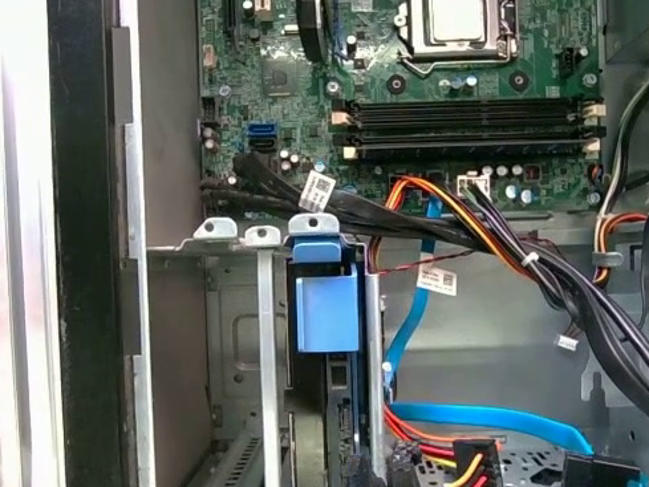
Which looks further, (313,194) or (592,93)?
(592,93)

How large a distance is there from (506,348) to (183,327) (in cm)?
20.1

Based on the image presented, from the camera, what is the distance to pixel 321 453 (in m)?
0.185

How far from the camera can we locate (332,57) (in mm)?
322

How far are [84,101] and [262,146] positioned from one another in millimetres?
157

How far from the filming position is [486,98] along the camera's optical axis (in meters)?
0.320

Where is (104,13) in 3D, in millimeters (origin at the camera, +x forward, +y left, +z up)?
(173, 70, 73)

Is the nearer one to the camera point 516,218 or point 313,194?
point 313,194

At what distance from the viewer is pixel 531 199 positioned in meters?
0.313

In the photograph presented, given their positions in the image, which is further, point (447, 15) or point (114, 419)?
point (447, 15)

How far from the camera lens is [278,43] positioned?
32.9 cm

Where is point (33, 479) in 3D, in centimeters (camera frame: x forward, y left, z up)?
(35.2, 19.6, -16.0)

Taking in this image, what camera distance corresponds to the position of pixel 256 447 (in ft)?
0.973

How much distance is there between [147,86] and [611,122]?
0.271 m

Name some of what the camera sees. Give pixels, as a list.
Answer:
- cables (435, 449)

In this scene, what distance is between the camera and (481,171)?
0.314m

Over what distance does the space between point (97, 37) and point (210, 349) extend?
21.2 centimetres

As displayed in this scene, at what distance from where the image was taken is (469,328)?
1.099ft
